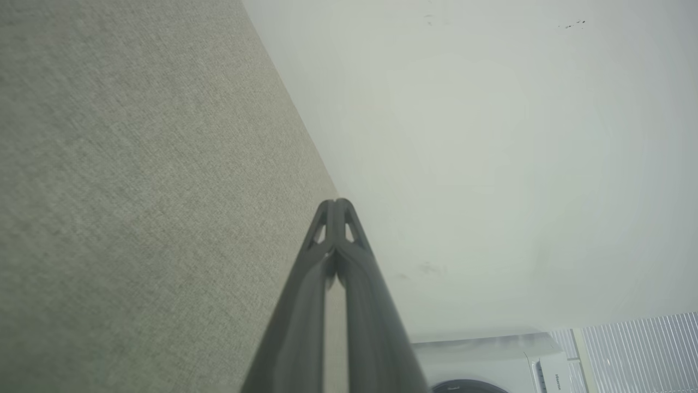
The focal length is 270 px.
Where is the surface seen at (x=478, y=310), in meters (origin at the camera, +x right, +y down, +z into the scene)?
(0.520, 0.492, 1.046)

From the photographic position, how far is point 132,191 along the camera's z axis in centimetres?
14.5

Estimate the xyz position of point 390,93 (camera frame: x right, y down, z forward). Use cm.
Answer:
(9.5, -20.5, 59.0)

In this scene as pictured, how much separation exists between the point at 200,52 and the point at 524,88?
2.032ft

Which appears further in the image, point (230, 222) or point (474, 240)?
point (474, 240)

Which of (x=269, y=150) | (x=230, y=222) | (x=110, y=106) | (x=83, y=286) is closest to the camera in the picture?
(x=83, y=286)

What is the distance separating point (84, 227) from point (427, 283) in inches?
39.33

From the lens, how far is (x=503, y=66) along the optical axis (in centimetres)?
54.5

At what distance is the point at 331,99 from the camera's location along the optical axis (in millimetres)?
605

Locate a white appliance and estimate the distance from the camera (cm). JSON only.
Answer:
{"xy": [490, 365], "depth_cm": 91.3}

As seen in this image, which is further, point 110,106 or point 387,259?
point 387,259

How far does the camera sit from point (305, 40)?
0.539 meters

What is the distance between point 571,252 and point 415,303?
560mm

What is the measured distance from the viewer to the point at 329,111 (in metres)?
0.622

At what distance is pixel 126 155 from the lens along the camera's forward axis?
0.145 m

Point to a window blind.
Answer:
(638,349)

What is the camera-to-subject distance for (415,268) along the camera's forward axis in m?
0.924

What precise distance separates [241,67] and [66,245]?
0.234 metres

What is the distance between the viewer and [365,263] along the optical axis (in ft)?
0.239
